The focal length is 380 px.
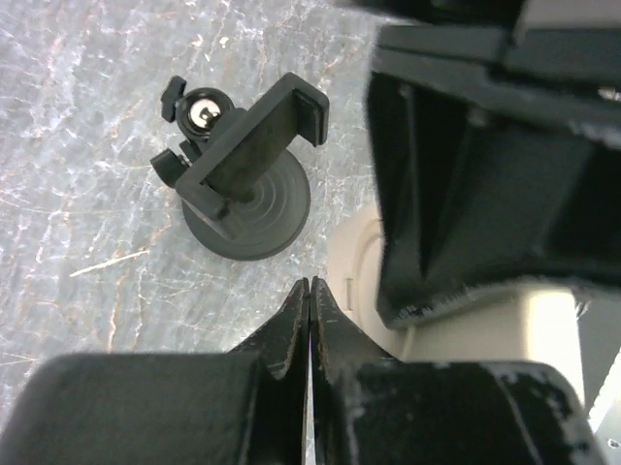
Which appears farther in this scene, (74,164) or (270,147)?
(74,164)

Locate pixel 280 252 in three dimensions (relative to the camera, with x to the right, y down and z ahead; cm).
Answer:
(-3.2, 1.7, 34.1)

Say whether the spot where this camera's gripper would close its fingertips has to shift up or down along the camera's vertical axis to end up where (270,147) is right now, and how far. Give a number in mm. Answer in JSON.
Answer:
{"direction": "up", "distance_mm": 58}

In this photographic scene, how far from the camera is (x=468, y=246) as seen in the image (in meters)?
0.07

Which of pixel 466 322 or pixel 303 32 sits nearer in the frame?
pixel 466 322

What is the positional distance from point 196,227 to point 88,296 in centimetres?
11.1

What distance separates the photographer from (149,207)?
339 mm

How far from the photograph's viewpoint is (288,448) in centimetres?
6.6

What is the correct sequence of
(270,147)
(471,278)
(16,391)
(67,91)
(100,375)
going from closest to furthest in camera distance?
(100,375) < (471,278) < (270,147) < (16,391) < (67,91)

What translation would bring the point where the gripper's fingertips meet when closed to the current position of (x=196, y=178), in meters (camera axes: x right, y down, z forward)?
(-0.045, -0.040, 0.000)

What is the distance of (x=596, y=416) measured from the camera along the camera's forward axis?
0.34 metres

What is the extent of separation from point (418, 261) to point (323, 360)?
0.120 feet

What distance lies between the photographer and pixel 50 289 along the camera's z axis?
12.79 inches

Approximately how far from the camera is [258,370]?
3.9 centimetres

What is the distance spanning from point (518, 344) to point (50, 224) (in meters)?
0.38

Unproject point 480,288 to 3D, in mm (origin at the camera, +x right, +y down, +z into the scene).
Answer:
(31, 10, 71)

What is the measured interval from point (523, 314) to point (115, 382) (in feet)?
0.23

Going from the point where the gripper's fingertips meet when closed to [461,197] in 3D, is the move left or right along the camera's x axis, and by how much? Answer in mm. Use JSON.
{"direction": "right", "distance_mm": 31}

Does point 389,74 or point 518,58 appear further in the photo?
point 389,74

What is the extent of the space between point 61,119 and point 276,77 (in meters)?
0.20

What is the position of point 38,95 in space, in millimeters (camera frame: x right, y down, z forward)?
(-254, -127, 344)

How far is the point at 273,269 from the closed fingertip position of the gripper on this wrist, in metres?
0.19

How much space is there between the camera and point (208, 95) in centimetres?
17.5

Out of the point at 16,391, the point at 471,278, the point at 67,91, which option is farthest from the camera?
the point at 67,91

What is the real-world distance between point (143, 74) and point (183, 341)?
0.25m

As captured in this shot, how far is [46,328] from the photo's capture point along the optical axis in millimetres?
321

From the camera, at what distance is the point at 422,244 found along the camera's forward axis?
0.09 m
